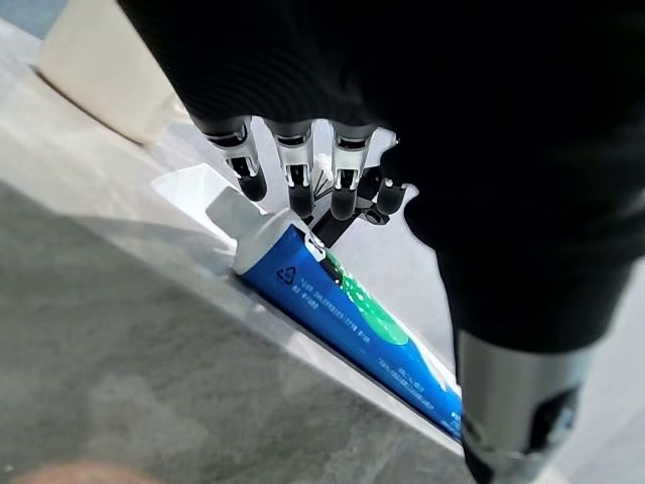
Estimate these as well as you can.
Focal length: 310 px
Prompt: how far away is the spot at 564,401 from the camera in this shot
Tell me briefly.
Response: The depth is 2.9 inches.

Prompt: Is the spot at 145,130 less than 20 inches out from the lens? Yes or no?
Response: Yes.

Prompt: If I drew a straight line from the spot at 267,56 to the spot at 564,401, how long would it be? Tell me briefly.
Response: roughly 4.1 inches

Prompt: Which is farther out, the spot at 386,454 or the spot at 607,235? Tell me briefly.
Response: My answer is the spot at 386,454.

Prompt: Tell me the distance from the camera to the spot at 205,116. Tell me briefly.
Response: Its depth is about 3.8 inches.

Prompt: Can you tell how far the spot at 267,56 is from the camera? Tell me briefly.
Response: I'd estimate 2.7 inches.

Prompt: Find the depth of the spot at 484,377. Tell me briefly.
Response: Roughly 3.1 inches.

